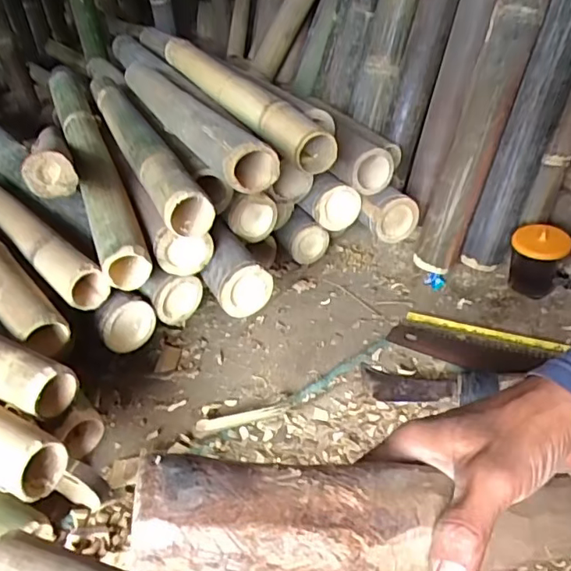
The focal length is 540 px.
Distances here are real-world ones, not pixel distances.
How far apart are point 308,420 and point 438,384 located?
167mm

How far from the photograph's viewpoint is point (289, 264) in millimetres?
931

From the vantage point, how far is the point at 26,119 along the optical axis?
1.52 meters

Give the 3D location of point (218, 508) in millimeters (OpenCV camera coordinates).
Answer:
(-34, 113, 275)

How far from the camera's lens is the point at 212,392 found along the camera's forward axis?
0.72 meters

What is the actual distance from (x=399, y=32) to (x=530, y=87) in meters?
0.26

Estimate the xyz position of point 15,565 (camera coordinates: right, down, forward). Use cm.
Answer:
(-20.8, 21.6, 41.8)

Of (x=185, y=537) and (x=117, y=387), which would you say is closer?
(x=185, y=537)

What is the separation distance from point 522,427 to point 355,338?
1.598 feet

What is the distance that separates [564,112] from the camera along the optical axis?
790 mm

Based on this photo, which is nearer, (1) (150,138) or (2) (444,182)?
(1) (150,138)

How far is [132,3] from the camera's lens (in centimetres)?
217.4

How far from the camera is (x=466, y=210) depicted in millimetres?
817

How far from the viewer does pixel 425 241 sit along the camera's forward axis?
2.745ft

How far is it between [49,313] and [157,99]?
42.9 centimetres

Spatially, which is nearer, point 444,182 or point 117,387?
point 117,387

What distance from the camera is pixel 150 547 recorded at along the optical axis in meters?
0.26

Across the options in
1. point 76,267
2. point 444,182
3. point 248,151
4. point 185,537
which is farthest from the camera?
point 444,182

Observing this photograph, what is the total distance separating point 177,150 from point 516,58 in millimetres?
500

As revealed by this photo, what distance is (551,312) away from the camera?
2.563 feet

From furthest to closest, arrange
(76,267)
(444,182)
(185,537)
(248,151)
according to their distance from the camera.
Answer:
(444,182)
(76,267)
(248,151)
(185,537)

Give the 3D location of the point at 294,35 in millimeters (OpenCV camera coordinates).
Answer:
(26, -720, 1563)

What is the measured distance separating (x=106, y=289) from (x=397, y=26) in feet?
2.09
